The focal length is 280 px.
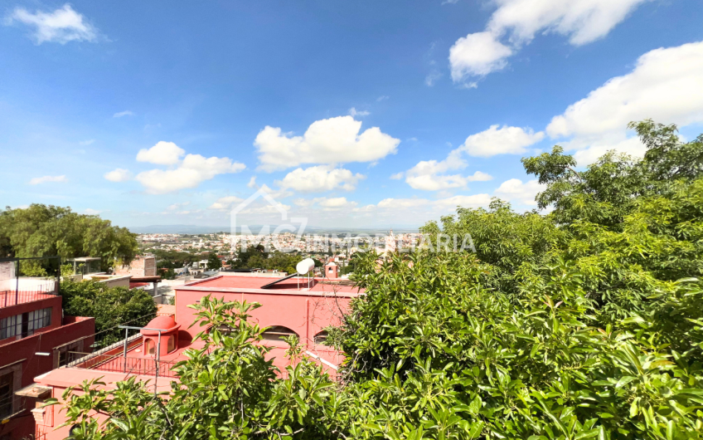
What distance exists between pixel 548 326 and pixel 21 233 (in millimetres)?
32995

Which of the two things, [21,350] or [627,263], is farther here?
[21,350]

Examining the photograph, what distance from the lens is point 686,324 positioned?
4.79ft

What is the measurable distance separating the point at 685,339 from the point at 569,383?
657mm

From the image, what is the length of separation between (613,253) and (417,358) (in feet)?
12.0

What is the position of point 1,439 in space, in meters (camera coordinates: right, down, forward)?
(-9.15, 5.73, 7.38)

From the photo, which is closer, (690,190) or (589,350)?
(589,350)

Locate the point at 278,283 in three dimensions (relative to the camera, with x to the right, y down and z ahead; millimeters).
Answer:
(-2633, 2302, 10258)

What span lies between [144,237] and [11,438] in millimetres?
60792

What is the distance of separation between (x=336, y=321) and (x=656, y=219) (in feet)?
22.1

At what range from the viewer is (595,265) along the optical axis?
3.48 metres

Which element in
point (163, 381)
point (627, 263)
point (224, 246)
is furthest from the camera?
point (224, 246)

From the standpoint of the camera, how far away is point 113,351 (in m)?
7.88

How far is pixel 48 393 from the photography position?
260 inches

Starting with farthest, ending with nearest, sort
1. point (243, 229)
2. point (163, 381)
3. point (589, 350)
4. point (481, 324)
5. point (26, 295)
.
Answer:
point (243, 229) → point (26, 295) → point (163, 381) → point (481, 324) → point (589, 350)

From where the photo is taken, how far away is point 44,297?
9.98 m

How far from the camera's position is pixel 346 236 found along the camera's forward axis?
21.3 meters

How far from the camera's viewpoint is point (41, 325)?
31.5 ft

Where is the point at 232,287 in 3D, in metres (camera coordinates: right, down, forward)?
(-3.84, 2.18, 9.12)

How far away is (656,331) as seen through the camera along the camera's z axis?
152 cm

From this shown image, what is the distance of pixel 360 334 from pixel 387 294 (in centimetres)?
52

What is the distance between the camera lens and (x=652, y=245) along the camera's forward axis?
3719 millimetres

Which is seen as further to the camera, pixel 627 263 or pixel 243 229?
pixel 243 229
